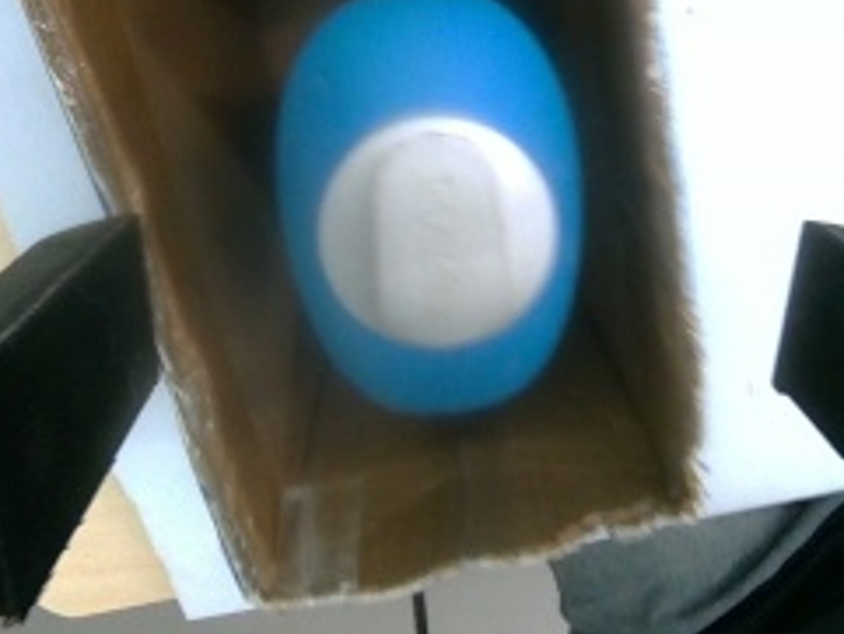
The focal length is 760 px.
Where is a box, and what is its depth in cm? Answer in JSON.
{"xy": [485, 492], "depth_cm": 16.9}
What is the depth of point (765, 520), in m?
0.443
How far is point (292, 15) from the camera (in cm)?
28.2
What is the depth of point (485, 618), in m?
1.157
